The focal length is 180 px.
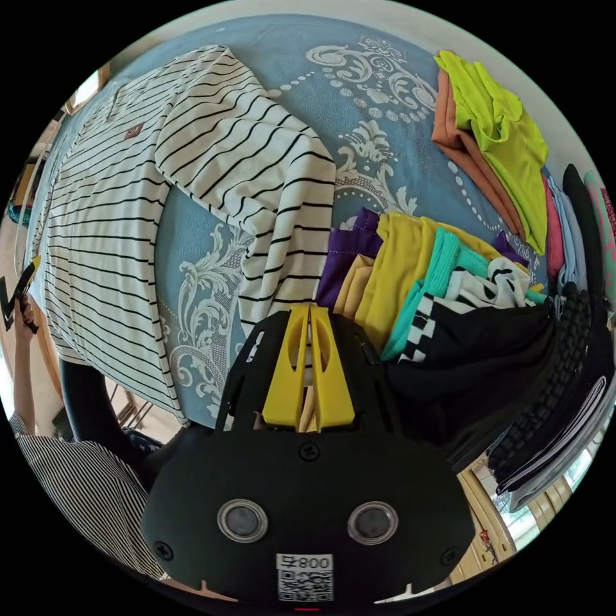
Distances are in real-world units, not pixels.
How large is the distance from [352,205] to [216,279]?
205 mm

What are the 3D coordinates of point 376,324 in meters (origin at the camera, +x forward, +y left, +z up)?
(0.170, -0.065, -0.011)

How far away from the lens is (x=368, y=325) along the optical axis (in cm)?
17.4

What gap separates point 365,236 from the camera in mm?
202

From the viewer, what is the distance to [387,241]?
16.5cm

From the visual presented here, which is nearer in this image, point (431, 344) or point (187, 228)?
point (431, 344)

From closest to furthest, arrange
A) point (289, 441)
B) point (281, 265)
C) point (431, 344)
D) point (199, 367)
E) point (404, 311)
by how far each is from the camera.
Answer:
point (289, 441) < point (431, 344) < point (404, 311) < point (281, 265) < point (199, 367)

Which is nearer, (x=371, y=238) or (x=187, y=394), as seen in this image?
(x=371, y=238)

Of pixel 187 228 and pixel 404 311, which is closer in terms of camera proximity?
pixel 404 311

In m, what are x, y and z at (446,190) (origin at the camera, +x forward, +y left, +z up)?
(0.202, -0.221, 0.200)

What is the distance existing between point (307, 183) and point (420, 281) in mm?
163

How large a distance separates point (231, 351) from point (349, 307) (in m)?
0.180

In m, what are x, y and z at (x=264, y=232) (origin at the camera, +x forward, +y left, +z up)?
(0.188, 0.053, 0.091)

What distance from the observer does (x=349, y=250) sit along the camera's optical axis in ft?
0.663

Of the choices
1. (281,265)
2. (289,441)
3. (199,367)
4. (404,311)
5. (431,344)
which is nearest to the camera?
(289,441)

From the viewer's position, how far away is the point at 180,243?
204 millimetres

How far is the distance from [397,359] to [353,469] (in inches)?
4.56

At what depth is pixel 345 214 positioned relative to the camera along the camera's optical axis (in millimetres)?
209

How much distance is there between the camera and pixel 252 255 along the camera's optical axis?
0.651 ft

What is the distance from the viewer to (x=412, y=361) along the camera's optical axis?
116mm

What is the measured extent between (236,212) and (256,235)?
48 millimetres

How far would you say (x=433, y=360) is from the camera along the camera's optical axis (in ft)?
0.335

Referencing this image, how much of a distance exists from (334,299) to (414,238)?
0.115 metres
